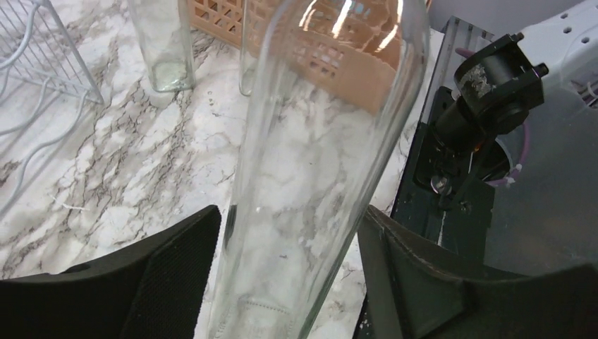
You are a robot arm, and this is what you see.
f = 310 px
Output the position of the bottle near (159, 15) minus the position of the fingertips, along camera axes x right, y down, z forward, in cm. [-13.3, -17.3, 14.7]
